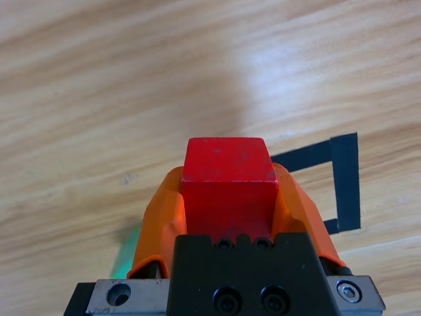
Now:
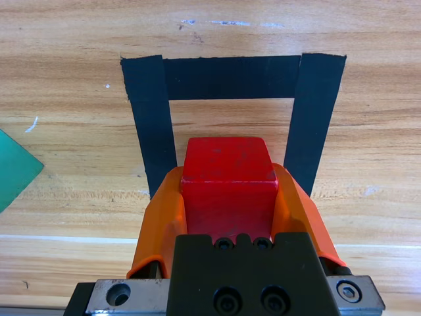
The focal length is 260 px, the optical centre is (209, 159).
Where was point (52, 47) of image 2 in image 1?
hidden
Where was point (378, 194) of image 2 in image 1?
[409, 200]
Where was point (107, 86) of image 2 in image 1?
hidden
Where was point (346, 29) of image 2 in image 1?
[352, 119]
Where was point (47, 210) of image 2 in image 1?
hidden
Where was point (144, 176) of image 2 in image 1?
hidden
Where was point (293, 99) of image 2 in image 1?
[331, 161]
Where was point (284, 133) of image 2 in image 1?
[331, 181]
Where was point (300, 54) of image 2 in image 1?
[329, 138]
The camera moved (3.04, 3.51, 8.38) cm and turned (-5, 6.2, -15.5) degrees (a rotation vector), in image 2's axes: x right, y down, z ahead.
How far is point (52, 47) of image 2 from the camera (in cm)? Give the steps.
In image 1: hidden, so can't triangulate
Depth: about 11.8 cm
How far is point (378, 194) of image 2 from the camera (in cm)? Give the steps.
In image 1: (409, 200)
Lens distortion: small
Corrected for the turn = (409, 200) rotated by (5, -6.2, 15.5) degrees = (352, 219)
Shift in x = 352 - 378 = -26 px
Pixels from centre = 352 - 209 = 143 px
Depth = (focal length * move right - pixels from centre * move ahead) / shift = (260 * 3.04 - 143 * 8.38) / (-26) = (790.4 - 1198.34) / (-26) = -407.94 / (-26) = 15.7 cm
